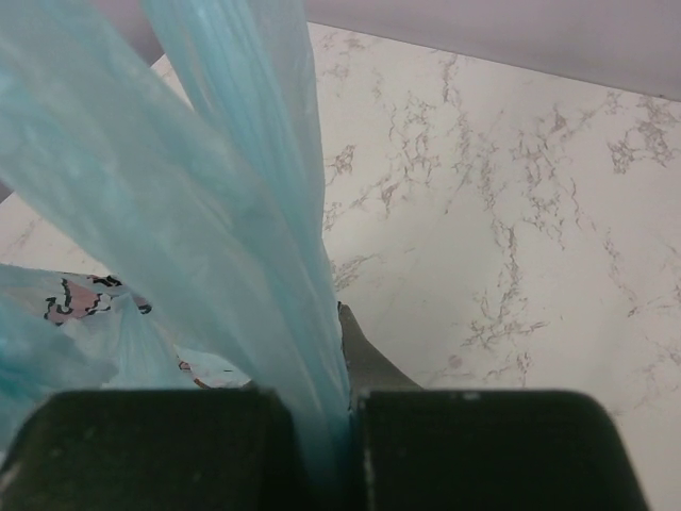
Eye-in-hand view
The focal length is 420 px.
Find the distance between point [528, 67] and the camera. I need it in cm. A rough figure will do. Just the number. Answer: 58
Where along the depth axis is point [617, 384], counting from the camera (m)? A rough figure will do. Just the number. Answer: 0.36
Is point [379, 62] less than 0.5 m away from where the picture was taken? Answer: No
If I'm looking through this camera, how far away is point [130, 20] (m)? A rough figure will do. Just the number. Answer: 0.73
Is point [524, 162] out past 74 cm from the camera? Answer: No
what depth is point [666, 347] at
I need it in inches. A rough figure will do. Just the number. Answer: 14
